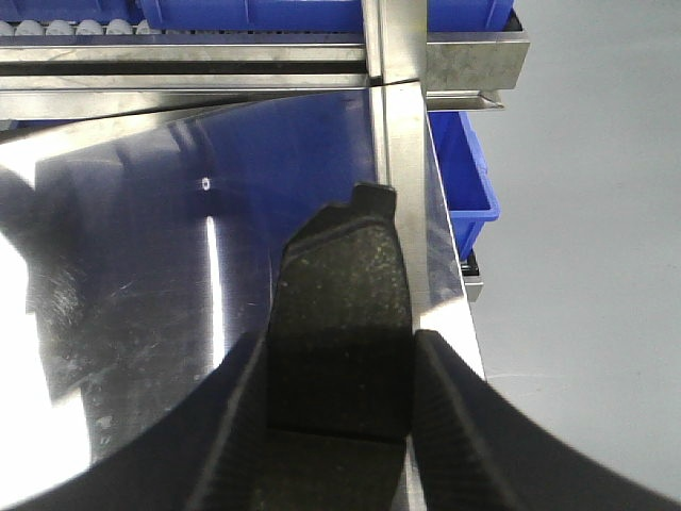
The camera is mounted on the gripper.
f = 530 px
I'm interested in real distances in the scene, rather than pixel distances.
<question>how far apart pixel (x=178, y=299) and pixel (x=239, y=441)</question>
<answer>Around 0.352 m.</answer>
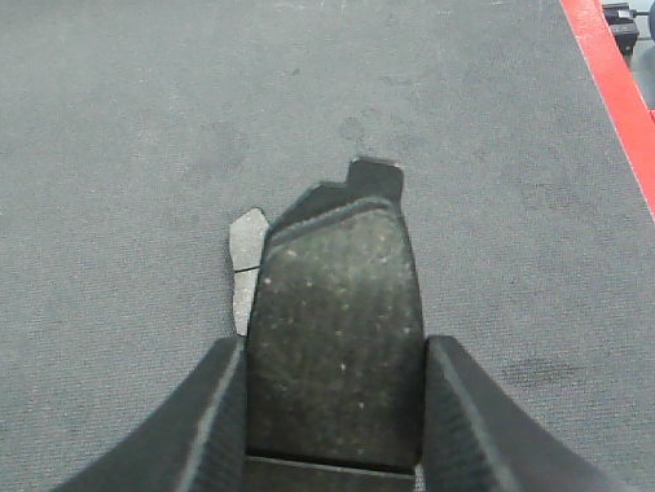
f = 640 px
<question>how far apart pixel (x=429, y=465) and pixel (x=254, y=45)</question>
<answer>Around 0.497 m.</answer>
